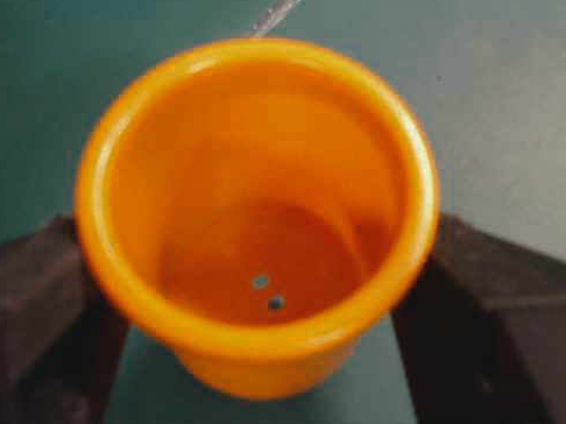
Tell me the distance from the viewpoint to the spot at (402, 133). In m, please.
It's about 0.112 metres away.

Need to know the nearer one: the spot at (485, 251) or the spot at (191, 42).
The spot at (485, 251) is closer.

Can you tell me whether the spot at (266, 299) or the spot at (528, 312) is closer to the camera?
The spot at (528, 312) is nearer the lens.

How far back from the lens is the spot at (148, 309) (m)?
Estimated at 0.098 metres.

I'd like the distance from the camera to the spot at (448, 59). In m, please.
It's roughly 0.177 metres from the lens.

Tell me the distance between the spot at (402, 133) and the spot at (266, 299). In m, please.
About 0.058 metres.

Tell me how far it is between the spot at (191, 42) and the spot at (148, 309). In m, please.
I get 0.097 metres.

